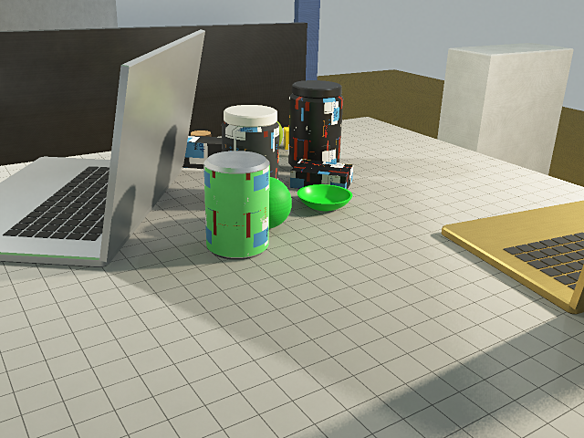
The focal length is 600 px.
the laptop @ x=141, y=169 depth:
71.3 cm
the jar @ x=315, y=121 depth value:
94.5 cm
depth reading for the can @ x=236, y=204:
65.7 cm
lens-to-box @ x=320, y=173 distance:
89.3 cm
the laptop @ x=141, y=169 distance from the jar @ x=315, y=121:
33.0 cm
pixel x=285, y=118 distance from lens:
157.3 cm
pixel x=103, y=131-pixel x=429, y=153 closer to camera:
pixel x=429, y=153
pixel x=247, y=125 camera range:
78.2 cm
